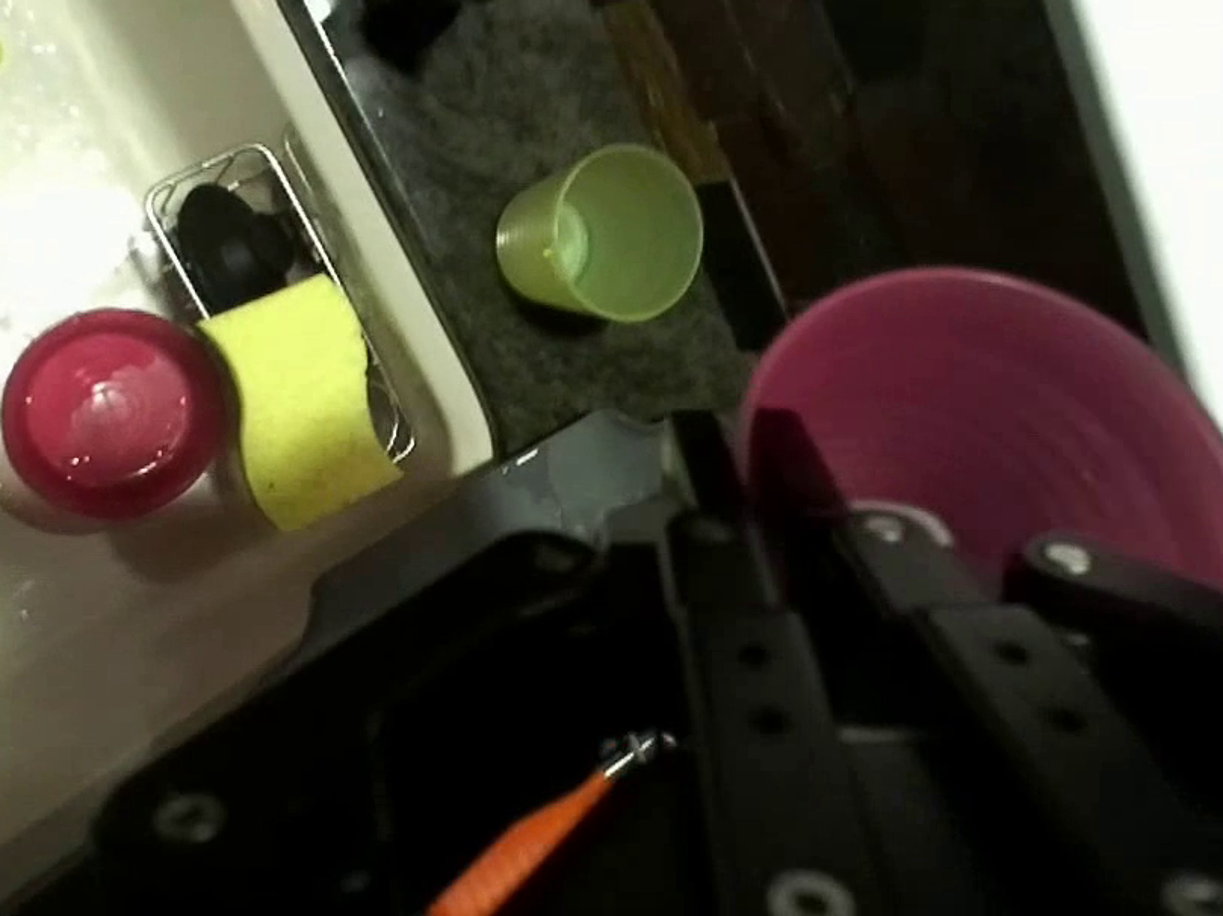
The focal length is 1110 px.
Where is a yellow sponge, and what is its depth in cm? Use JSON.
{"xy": [306, 402], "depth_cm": 55.9}
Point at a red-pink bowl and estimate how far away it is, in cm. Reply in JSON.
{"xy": [111, 416], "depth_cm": 65.5}
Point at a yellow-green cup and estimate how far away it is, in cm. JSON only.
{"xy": [608, 236], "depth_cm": 52.3}
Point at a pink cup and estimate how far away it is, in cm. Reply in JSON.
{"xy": [1019, 416], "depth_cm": 17.9}
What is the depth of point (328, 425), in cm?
56.4
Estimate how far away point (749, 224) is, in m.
0.552
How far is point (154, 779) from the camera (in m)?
0.089
